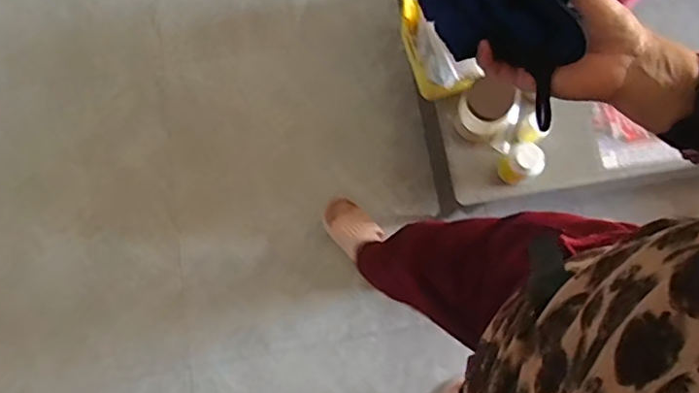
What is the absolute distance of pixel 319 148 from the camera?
1.53 meters

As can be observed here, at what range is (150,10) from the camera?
5.092 ft

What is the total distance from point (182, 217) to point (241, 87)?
1.296 ft

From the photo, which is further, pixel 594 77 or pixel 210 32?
pixel 210 32

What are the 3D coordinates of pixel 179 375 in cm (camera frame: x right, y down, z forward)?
(-42.0, 43.9, 140.8)

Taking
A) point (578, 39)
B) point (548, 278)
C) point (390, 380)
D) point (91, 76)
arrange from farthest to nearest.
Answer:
point (91, 76) → point (390, 380) → point (548, 278) → point (578, 39)

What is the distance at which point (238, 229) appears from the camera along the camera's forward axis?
4.903 feet

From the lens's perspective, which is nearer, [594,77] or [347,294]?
[594,77]

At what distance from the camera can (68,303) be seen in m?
1.39

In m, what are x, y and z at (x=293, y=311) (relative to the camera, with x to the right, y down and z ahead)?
(-0.142, 0.291, 1.437)

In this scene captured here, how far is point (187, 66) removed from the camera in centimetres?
155.1

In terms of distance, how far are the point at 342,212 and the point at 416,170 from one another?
0.784ft

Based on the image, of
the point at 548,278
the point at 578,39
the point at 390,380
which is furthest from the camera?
the point at 390,380

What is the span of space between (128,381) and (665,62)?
138.5 cm

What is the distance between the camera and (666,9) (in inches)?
44.08

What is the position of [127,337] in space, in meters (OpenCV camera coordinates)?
(-0.544, 0.343, 1.398)

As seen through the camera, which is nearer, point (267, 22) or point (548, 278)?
point (548, 278)

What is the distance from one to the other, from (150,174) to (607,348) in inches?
55.28

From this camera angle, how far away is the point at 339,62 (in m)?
1.56

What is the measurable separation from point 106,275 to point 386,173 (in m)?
0.76

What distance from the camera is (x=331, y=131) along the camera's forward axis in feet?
5.03

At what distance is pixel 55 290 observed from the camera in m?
1.39

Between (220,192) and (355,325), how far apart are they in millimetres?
508
